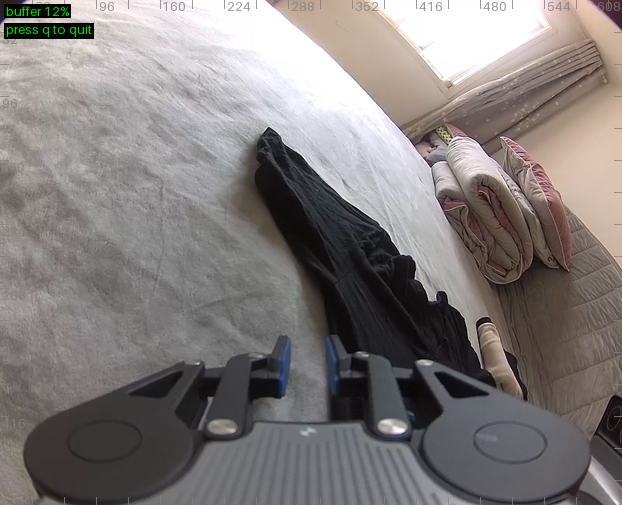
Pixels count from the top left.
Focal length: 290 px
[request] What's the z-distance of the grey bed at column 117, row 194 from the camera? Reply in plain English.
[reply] Estimated at 13.4 cm.
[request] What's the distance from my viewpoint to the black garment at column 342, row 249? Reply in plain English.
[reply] About 27.7 cm from the camera.
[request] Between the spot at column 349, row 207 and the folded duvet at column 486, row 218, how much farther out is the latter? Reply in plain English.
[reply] Roughly 56.9 cm.
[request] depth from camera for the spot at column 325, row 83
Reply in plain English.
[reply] About 63.9 cm from the camera.
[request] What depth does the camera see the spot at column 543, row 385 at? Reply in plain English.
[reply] Close to 69.8 cm.
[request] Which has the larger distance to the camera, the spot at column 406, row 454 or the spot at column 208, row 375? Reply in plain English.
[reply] Farther: the spot at column 208, row 375
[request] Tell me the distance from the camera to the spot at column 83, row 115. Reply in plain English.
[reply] It's 12.9 cm away.
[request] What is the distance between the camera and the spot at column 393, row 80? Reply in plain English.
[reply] Estimated at 185.6 cm.
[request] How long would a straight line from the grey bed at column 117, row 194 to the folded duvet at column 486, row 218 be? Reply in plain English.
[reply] Looks like 109.5 cm.
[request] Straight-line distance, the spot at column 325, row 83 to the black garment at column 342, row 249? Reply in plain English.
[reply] I get 59.4 cm.
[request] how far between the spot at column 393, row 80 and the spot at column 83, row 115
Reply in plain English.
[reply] 238.4 cm or so.
